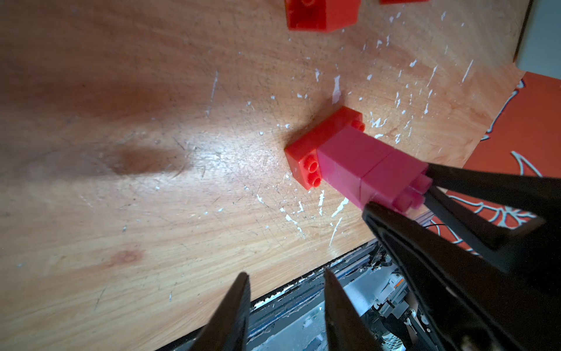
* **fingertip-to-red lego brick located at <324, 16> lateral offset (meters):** right 0.017
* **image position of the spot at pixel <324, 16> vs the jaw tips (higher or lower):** higher
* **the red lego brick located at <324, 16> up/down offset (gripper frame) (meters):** up 0.105
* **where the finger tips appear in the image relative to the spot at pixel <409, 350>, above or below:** above
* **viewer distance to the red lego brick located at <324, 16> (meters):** 0.084
